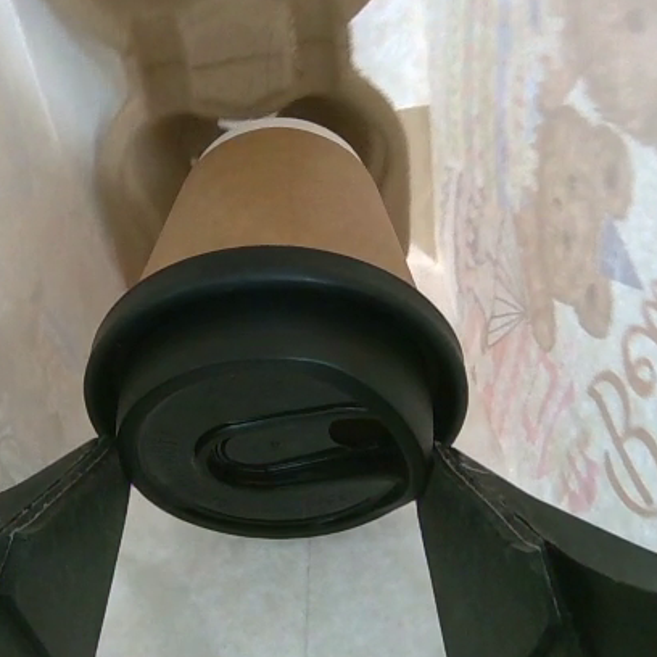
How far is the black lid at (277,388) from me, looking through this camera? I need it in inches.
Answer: It's about 5.0 in away.
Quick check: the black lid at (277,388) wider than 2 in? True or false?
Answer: True
